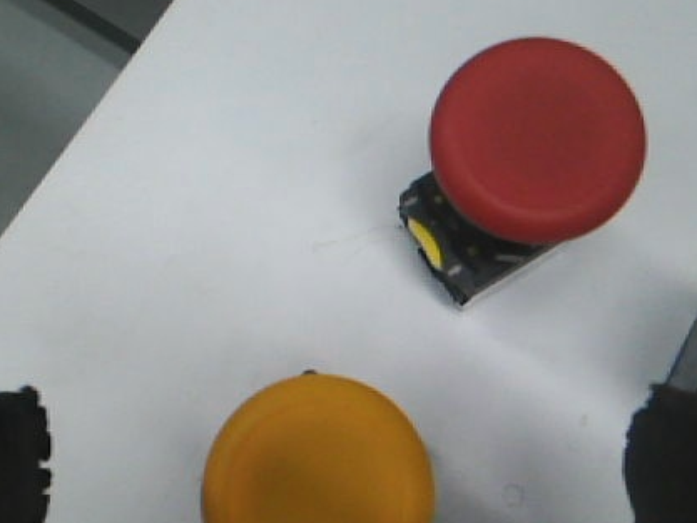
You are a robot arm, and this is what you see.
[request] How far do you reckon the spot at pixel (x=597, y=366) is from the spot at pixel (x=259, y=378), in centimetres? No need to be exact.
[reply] The spot at pixel (x=259, y=378) lies at a distance from the spot at pixel (x=597, y=366) of about 9 cm.
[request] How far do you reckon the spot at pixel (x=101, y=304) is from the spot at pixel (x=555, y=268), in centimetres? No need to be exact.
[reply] The spot at pixel (x=555, y=268) lies at a distance from the spot at pixel (x=101, y=304) of about 12 cm.
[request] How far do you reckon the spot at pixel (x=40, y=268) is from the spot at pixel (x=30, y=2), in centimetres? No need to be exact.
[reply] The spot at pixel (x=30, y=2) lies at a distance from the spot at pixel (x=40, y=268) of about 96 cm.
